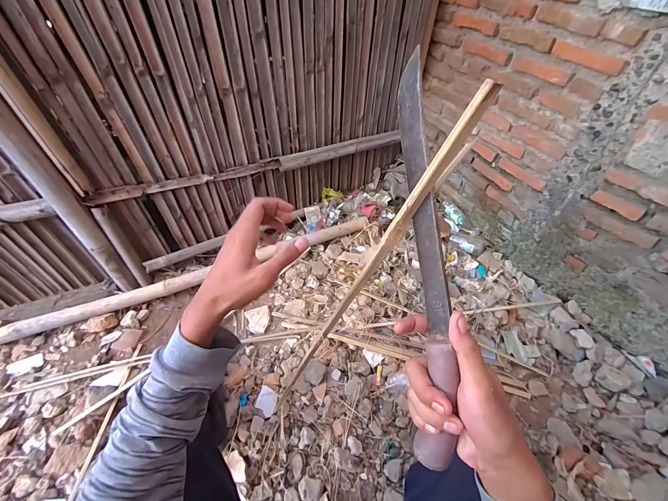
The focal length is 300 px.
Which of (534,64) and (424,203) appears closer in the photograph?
(424,203)

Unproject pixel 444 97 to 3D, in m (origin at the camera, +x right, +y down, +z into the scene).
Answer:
(0.538, -0.747, 1.463)

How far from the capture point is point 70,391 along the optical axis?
105.9 cm

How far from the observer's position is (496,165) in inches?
51.95

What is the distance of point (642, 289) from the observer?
1055 mm

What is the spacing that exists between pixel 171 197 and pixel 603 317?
5.864 ft

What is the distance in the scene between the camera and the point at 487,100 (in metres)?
0.226

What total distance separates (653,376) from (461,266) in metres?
0.742

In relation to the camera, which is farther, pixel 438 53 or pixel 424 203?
pixel 438 53

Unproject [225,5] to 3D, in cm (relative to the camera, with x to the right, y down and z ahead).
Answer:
(-32.9, -74.7, 91.2)

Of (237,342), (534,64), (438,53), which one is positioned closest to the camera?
(237,342)

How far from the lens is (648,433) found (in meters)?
1.003

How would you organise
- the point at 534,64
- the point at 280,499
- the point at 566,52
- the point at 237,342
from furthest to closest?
the point at 534,64 → the point at 566,52 → the point at 280,499 → the point at 237,342

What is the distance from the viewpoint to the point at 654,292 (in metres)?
1.036

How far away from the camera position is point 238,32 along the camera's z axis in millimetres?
968

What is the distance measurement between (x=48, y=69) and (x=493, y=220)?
1695 millimetres

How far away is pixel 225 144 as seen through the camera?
116.5 cm

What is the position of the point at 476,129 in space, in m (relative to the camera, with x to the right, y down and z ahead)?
(0.643, -0.547, 1.354)

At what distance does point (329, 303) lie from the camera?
125.5 centimetres

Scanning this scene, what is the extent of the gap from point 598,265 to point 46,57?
74.37 inches

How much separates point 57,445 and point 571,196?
75.79 inches

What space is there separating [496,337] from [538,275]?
37.3 centimetres

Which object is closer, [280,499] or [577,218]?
[280,499]
